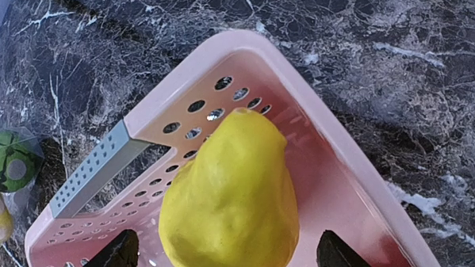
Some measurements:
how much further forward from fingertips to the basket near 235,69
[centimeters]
Approximately 3.6 cm.
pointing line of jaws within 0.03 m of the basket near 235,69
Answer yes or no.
No
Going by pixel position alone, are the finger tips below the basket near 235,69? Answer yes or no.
Yes.
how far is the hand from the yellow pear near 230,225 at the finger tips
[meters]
Distance is 0.013 m.
